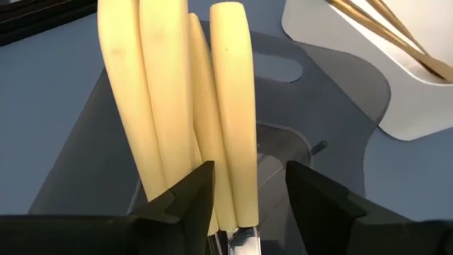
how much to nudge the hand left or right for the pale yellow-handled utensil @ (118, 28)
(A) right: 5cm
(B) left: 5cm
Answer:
(B)
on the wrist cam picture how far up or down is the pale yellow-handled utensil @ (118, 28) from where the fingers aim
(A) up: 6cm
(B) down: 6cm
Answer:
(A)
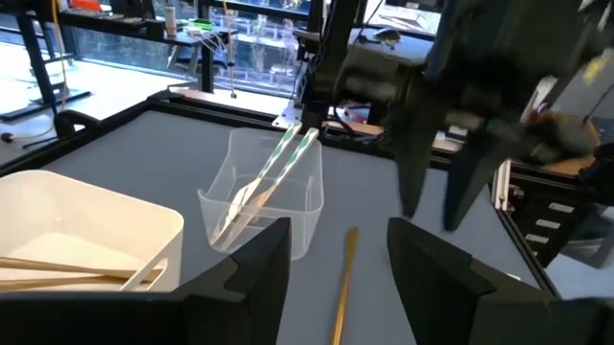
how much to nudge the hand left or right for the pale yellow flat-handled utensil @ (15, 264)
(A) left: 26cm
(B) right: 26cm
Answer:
(A)
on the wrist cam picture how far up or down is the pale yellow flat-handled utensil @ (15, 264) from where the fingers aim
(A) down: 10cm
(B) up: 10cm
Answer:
(A)
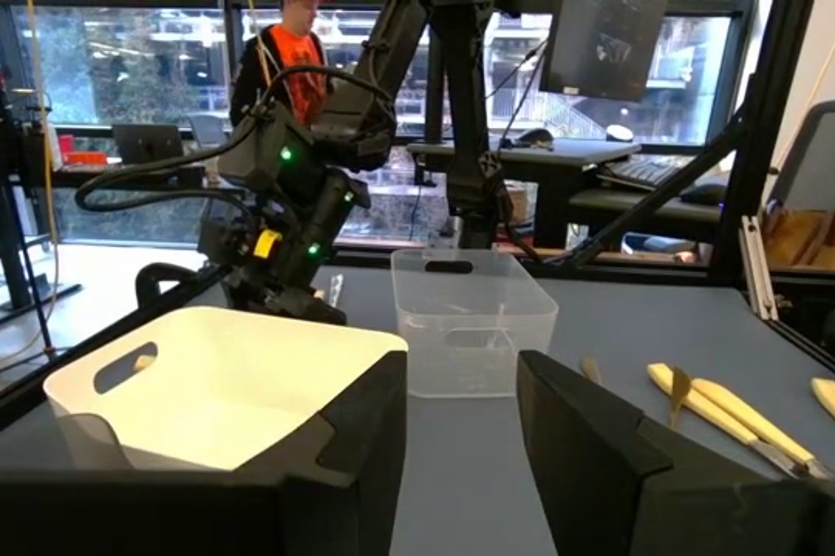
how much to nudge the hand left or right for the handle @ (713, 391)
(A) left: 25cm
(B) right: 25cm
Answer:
(B)
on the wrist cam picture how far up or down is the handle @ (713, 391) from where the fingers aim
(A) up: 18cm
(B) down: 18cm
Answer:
(B)
